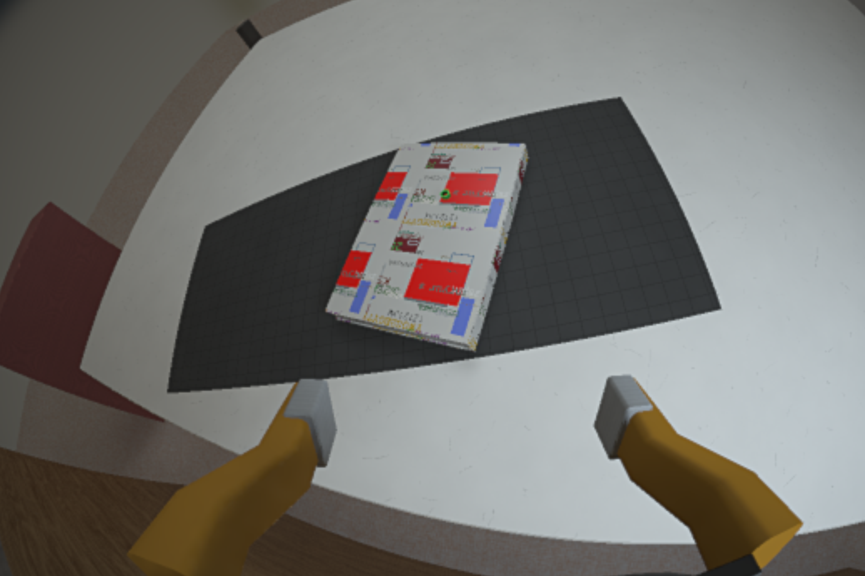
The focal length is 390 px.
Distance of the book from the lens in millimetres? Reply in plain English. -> The camera sees the book at a depth of 372mm.
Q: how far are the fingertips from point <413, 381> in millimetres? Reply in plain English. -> The straight-line distance between the gripper tips and point <413, 381> is 237mm.
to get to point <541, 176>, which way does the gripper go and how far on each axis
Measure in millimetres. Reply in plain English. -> To bring the fingertips to point <541, 176>, the gripper must move 103mm to the right, 35mm up and 321mm forward.
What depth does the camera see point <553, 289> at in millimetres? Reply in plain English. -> Measured from the camera, point <553, 289> is 335mm away.
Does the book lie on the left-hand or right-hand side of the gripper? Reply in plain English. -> Relative to the end effector, the book falls on the left.
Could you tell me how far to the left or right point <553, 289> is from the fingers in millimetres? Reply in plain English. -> I need to move sideways to line up with point <553, 289>, and the move is 95mm to the right.
